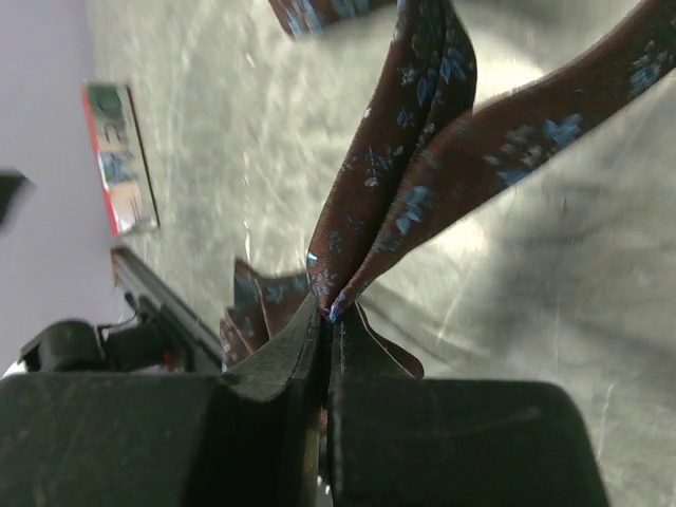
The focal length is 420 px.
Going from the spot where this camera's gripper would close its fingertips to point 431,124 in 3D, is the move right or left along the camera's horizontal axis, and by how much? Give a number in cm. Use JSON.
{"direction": "right", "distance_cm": 2.9}

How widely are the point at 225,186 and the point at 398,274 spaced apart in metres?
0.200

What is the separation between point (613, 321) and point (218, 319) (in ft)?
1.169

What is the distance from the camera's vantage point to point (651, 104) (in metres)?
0.119

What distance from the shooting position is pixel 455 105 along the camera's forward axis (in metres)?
0.117

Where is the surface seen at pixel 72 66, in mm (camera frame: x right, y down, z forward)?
(-433, -293, 648)

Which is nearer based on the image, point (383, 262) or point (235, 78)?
point (383, 262)

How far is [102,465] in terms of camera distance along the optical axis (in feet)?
0.099

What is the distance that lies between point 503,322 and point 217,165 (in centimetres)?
27.5

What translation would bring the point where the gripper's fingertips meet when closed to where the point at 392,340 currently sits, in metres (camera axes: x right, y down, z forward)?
(0.030, 0.029, 0.073)

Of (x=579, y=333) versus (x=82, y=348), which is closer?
(x=579, y=333)

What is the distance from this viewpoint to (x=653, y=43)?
0.104 metres

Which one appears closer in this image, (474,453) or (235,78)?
(474,453)

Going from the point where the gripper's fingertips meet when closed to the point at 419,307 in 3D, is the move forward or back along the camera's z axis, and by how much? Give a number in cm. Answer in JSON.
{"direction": "forward", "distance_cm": 5.4}

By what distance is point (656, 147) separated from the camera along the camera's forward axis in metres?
0.120

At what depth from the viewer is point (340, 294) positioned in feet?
0.376

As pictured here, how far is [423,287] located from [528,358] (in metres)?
0.056

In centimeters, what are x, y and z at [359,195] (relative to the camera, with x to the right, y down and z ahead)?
(0.4, -1.5, 11.2)

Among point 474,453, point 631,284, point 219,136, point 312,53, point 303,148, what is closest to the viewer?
point 474,453

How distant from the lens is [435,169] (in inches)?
4.29

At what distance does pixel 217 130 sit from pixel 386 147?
0.270 metres

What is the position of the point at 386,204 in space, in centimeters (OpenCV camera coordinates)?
(1.1, -1.3, 11.4)

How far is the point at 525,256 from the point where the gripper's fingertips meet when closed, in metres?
0.075

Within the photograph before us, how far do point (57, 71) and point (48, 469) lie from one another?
0.801 metres

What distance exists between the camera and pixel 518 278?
0.161 metres

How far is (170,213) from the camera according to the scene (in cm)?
47.3

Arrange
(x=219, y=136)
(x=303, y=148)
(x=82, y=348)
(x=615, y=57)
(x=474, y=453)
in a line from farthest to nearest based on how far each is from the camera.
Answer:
(x=82, y=348)
(x=219, y=136)
(x=303, y=148)
(x=615, y=57)
(x=474, y=453)
